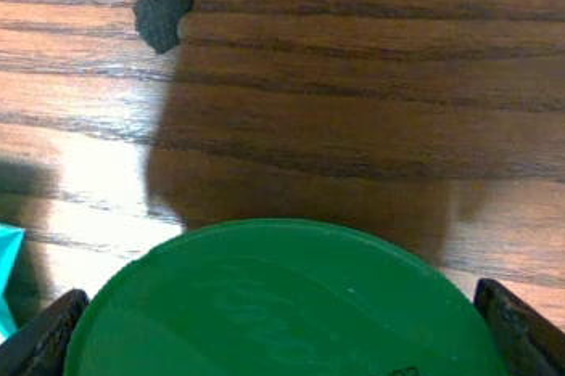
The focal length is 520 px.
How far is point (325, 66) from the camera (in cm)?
9.8
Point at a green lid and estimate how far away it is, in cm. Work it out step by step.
Location: (280, 328)
Opposite edges: (78, 326), (485, 326)
Apparent span = 485 - 78 = 407 px
Actual span ~ 6.0 cm
Depth = focal length * actual span / apparent span = 520 * 6.0 / 407 = 7.7 cm
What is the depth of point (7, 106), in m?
0.108
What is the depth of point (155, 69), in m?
0.102
